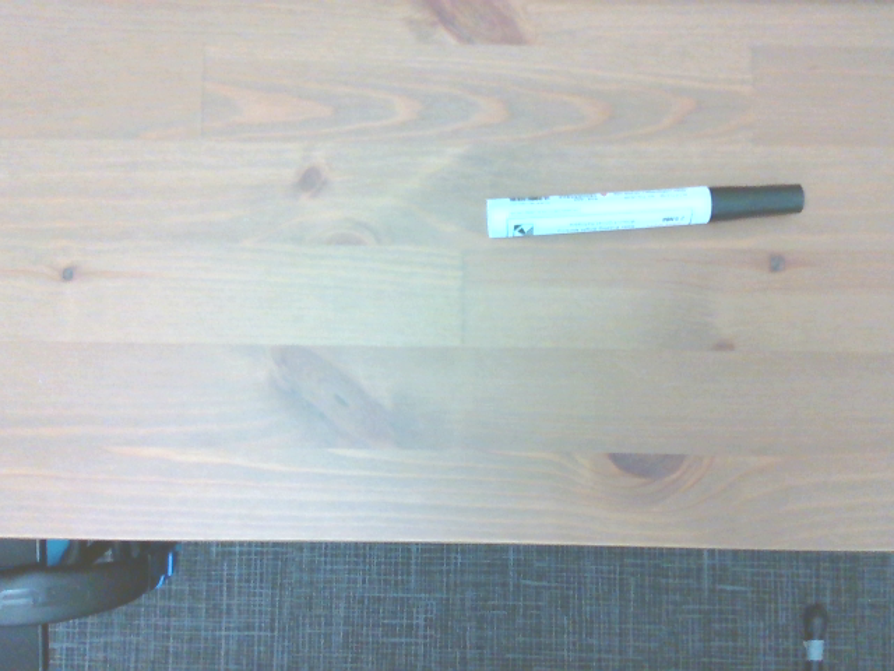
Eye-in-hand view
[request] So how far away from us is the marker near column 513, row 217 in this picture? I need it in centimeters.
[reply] Roughly 36.4 centimeters.
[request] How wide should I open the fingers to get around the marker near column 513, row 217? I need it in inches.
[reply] Roughly 0.6 inches.
